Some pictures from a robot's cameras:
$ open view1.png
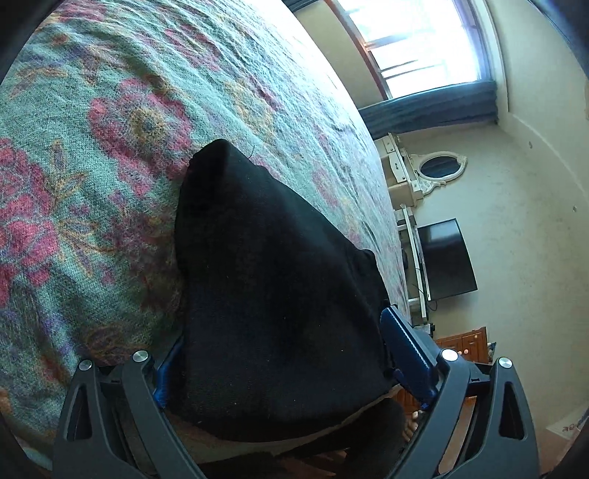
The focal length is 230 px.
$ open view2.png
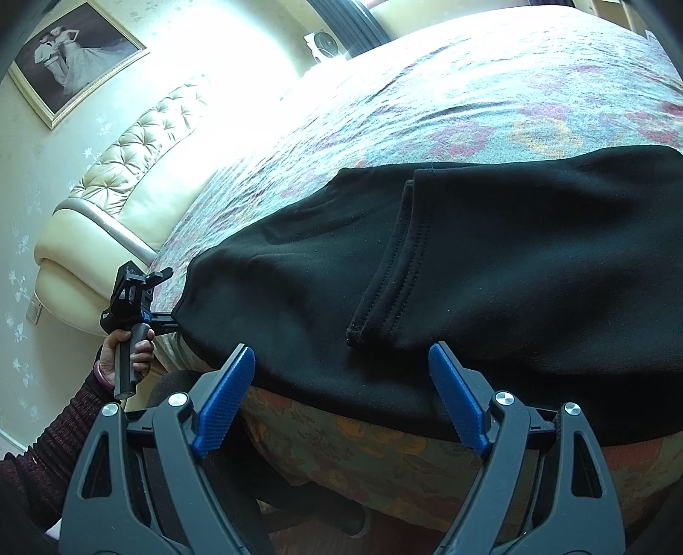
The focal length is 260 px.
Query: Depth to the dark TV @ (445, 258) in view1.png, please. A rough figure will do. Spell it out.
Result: one hundred eighty-four centimetres
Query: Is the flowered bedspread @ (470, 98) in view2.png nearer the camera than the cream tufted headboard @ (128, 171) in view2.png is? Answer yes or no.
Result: yes
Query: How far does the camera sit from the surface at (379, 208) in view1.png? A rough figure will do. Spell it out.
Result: seventy-four centimetres
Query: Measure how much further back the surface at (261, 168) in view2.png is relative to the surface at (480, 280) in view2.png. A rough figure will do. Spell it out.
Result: forty-eight centimetres
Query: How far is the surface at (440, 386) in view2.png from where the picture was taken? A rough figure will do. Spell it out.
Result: ten centimetres
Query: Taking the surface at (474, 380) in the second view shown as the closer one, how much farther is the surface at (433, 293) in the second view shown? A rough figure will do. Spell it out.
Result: six centimetres
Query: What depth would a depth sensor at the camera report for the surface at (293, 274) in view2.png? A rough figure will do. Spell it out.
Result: twenty-two centimetres
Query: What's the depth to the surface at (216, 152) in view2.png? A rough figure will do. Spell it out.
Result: one hundred ten centimetres
